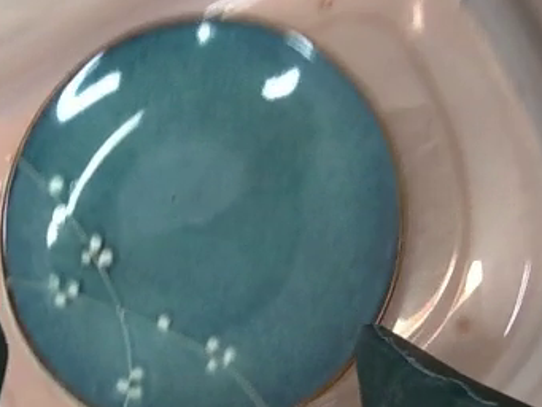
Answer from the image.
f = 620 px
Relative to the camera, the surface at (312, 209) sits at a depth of 30.6 centimeters.
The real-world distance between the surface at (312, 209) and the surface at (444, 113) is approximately 8.4 centimeters.
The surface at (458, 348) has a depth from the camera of 30.3 centimeters.
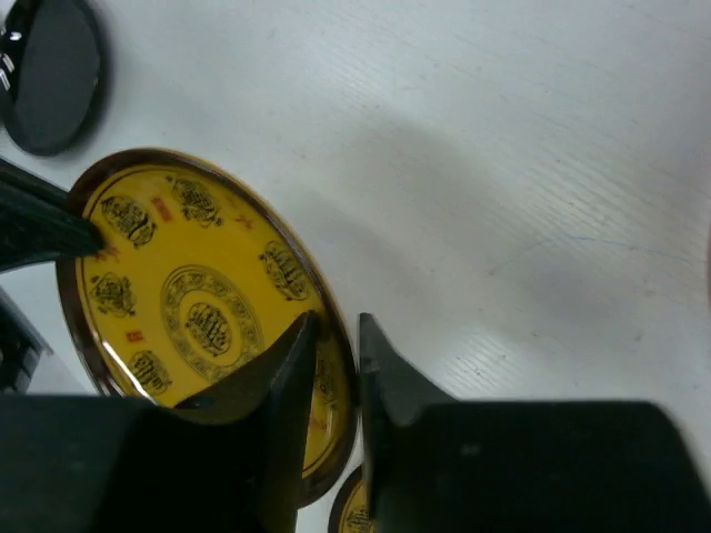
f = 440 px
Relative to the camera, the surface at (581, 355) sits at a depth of 22.4 centimeters.
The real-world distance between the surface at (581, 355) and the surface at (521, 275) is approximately 5.1 centimeters.
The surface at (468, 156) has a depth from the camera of 24.3 centimeters.
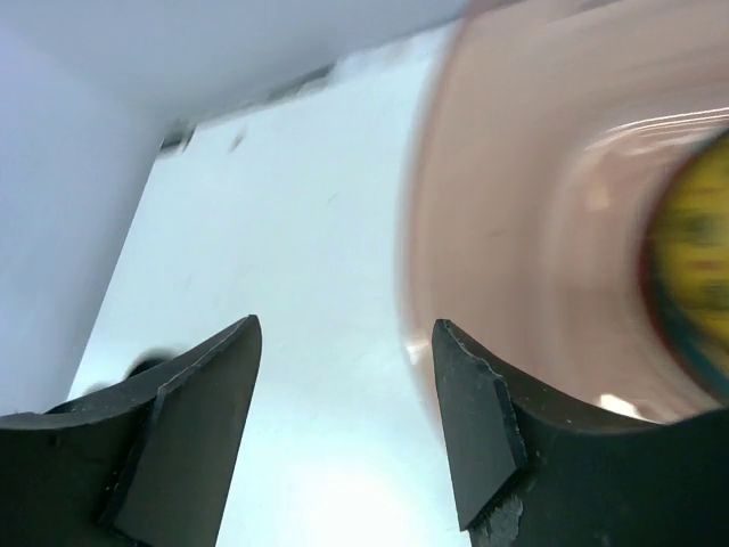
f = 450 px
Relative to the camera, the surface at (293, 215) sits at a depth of 54.9 centimeters.
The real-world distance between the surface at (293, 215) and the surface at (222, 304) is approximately 14.9 centimeters.
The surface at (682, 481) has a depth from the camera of 3.9 centimeters.
